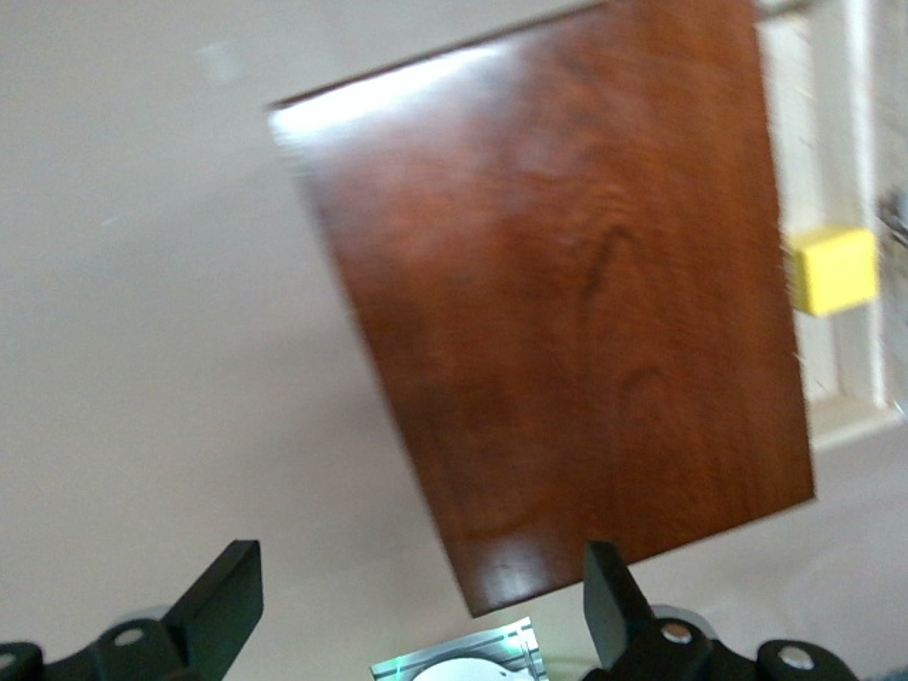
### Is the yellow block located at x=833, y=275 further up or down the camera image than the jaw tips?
up

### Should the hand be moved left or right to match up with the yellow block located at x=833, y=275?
right

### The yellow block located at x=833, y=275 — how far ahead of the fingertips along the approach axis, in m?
0.224

